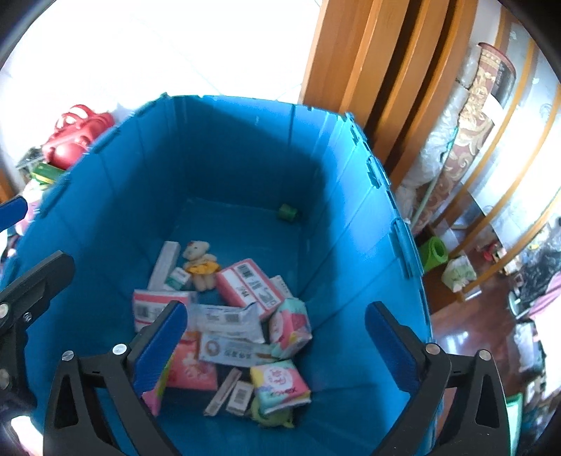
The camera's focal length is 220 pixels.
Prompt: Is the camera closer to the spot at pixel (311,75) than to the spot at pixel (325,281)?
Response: No.

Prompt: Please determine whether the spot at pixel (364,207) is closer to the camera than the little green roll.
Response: Yes.

